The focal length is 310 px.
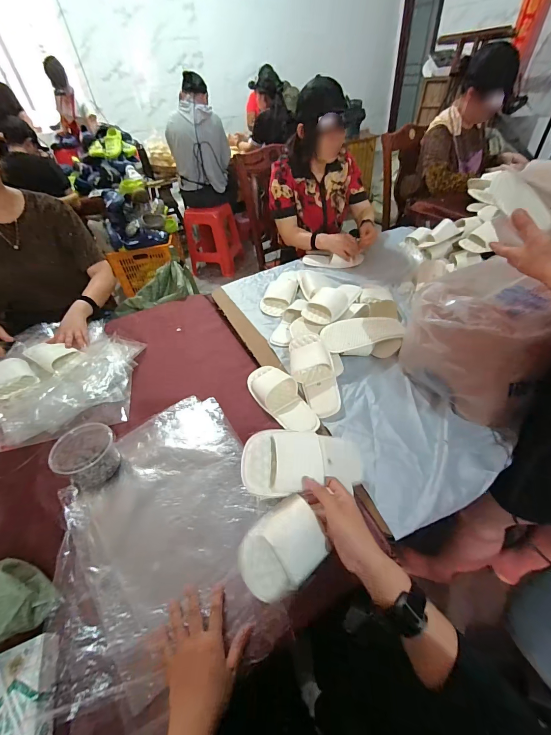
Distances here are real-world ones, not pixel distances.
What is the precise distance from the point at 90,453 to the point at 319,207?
1143 mm

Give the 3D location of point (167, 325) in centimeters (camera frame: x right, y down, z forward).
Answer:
(-35.1, -13.6, 99.1)

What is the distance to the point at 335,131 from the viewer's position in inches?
39.38

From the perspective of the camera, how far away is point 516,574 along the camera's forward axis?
2.876ft

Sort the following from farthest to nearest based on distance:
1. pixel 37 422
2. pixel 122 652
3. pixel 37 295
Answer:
1. pixel 37 295
2. pixel 37 422
3. pixel 122 652

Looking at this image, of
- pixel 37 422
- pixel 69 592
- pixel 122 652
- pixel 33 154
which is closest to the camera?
pixel 122 652

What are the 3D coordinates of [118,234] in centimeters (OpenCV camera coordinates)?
(-96.2, -81.5, 186.7)

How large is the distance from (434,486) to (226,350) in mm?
602

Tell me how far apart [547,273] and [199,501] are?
67.1cm

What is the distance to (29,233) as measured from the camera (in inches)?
39.03

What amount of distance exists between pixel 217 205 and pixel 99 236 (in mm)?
785

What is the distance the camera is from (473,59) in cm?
109.4

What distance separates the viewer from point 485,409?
0.60 meters

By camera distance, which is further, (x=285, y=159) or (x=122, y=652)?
(x=285, y=159)

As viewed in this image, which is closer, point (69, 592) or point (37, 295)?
point (69, 592)

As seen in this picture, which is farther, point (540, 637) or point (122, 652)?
point (540, 637)

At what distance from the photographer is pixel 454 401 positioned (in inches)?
25.62

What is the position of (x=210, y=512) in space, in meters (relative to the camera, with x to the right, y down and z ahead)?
(-0.119, 0.265, 0.559)

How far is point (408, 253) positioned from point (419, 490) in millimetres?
836

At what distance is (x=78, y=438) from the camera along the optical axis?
60.4cm

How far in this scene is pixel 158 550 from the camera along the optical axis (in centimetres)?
52.3

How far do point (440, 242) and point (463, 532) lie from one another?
2.908 ft

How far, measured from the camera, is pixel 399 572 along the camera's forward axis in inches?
14.48
